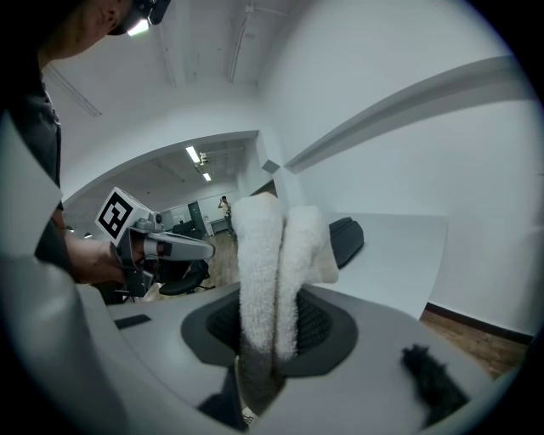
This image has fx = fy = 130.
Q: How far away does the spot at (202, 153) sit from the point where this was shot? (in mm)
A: 3174 mm
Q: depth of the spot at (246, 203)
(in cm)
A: 9.5 cm
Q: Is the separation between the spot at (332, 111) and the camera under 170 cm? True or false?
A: True
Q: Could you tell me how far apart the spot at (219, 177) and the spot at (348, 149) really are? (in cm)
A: 509.7 cm
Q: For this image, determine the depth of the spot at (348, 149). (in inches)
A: 36.9 in
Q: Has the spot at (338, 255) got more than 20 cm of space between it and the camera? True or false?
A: True
